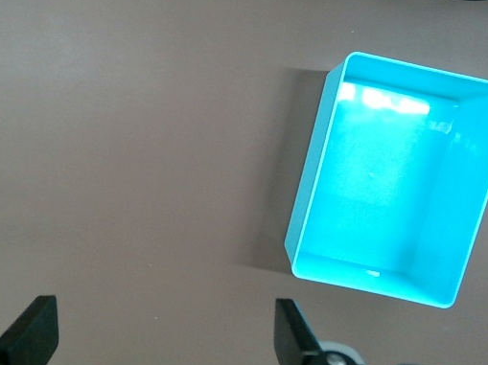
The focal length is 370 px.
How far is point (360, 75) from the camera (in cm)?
56.5
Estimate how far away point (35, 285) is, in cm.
64.9
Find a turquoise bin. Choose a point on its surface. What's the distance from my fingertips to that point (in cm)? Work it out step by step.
Where the fingertips would meet: pixel (169, 307), depth ≈ 16.4 cm
Turquoise bin: pixel (399, 172), depth ≈ 60.4 cm
Forward = object depth - fingertip depth = 60.4 - 16.4 = 44.0 cm
Right of the fingertips ≈ 34.7 cm
Down from the fingertips ≈ -5.8 cm
Distance = √(forward² + right² + down²) = √(44.0² + 34.7² + (-5.8)²) = 56.3 cm
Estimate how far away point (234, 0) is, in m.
0.583
